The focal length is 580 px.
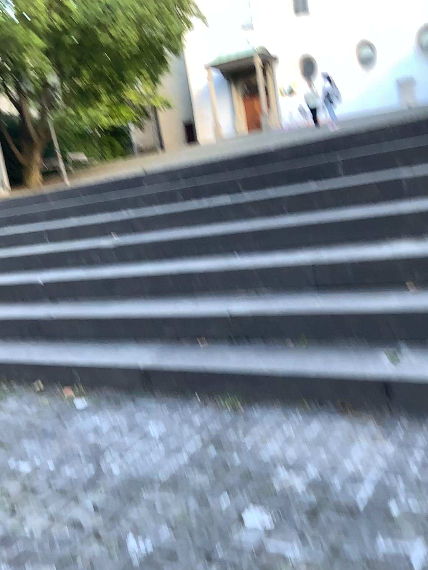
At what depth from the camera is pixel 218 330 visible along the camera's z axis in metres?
2.87

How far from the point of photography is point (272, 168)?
4271 mm

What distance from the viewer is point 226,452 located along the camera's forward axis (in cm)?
210

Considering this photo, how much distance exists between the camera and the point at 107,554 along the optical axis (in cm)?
160

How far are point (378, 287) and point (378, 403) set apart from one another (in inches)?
24.9

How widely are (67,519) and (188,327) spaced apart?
1.32 m

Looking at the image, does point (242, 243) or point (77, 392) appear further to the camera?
point (242, 243)

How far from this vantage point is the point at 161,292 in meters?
3.41

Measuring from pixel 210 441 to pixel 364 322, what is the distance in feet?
2.72

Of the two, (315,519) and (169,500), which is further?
(169,500)

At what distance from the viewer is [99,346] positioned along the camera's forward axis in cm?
321

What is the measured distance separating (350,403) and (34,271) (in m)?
2.95

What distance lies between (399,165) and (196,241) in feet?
4.44

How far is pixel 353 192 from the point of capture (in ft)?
11.5

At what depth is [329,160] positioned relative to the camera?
3982 millimetres

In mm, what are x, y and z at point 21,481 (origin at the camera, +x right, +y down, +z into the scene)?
(-712, 727, 2142)

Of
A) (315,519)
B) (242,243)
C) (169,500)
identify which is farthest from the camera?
(242,243)

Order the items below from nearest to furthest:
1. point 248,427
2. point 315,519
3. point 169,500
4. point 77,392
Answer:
1. point 315,519
2. point 169,500
3. point 248,427
4. point 77,392

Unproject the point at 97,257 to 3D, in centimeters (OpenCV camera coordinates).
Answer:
(-86, -20, 420)

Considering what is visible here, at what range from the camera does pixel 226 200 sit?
13.4 feet

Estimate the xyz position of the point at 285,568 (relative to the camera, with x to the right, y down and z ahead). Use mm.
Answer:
(176, 692, 1424)

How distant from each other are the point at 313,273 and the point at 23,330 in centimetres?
190
